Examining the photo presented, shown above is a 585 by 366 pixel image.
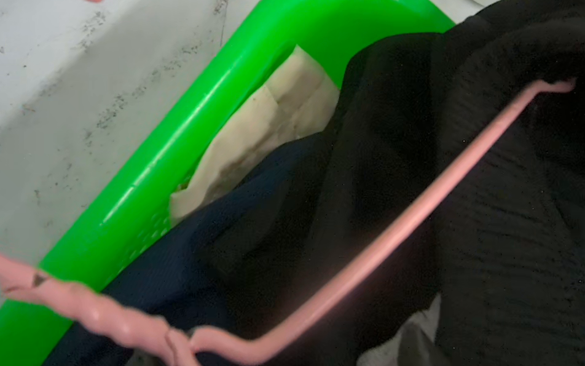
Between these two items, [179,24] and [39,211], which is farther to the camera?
[179,24]

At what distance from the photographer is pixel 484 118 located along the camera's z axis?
0.124 metres

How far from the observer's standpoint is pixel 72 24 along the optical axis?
0.729ft

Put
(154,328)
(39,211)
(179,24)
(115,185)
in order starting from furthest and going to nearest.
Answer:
(179,24), (39,211), (115,185), (154,328)

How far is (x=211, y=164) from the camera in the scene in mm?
154

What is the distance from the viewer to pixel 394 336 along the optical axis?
12.7 cm

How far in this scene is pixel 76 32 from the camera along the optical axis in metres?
0.223

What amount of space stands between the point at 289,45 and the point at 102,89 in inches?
4.58

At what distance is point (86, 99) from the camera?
0.222m

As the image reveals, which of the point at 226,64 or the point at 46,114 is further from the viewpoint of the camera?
the point at 46,114

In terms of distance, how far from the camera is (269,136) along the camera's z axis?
16.8 cm

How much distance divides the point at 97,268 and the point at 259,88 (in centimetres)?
8.6

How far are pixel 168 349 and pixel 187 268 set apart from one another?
5.1 cm

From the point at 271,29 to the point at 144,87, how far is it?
0.107 metres

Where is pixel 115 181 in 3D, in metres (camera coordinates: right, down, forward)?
(-0.057, -0.001, 0.135)

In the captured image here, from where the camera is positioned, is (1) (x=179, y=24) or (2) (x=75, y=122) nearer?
(2) (x=75, y=122)

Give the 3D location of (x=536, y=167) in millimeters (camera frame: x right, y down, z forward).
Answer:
(69, -5, 119)

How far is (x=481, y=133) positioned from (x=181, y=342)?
96mm

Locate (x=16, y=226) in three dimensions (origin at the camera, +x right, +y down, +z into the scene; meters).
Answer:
(-0.135, 0.018, 0.206)

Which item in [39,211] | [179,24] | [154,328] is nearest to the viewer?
[154,328]

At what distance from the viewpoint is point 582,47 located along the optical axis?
0.358 feet

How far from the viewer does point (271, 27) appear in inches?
6.28
